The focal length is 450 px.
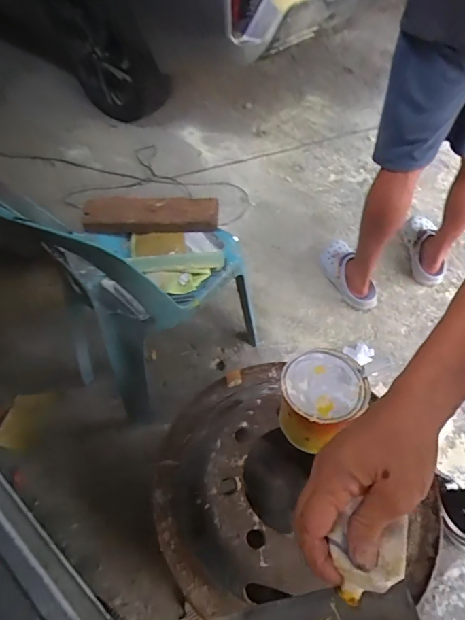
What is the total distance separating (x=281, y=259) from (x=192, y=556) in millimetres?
1010

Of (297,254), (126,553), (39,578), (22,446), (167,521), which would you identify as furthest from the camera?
(297,254)

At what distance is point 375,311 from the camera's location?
1.44 m

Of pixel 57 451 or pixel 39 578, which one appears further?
pixel 57 451

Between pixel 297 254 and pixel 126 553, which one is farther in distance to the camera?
pixel 297 254

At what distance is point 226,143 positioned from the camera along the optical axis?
1964 millimetres

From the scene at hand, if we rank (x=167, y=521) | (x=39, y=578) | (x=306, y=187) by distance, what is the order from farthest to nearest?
(x=306, y=187) → (x=167, y=521) → (x=39, y=578)

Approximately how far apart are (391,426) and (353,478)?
46mm

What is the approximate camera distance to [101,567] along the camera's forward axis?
1.01 meters

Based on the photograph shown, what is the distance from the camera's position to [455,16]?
0.90 m

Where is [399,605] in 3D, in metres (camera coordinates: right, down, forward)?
(0.115, 0.204, 0.308)

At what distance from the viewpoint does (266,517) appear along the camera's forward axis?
41.57 inches

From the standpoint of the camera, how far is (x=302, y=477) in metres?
1.13

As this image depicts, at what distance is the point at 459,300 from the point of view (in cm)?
36.1

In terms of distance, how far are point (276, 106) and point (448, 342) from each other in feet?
6.49

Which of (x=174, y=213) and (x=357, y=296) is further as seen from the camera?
(x=357, y=296)

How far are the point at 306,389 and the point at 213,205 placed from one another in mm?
535

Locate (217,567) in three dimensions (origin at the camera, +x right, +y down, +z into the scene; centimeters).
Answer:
(-2.8, 49.0, 84.7)

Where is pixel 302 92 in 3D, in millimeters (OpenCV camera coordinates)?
(340, -1063, 2174)

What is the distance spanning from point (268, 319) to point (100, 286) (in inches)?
22.97

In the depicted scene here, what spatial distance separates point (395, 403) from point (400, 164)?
0.94m

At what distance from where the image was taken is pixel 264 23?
1.52 m

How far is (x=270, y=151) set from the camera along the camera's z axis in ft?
6.29
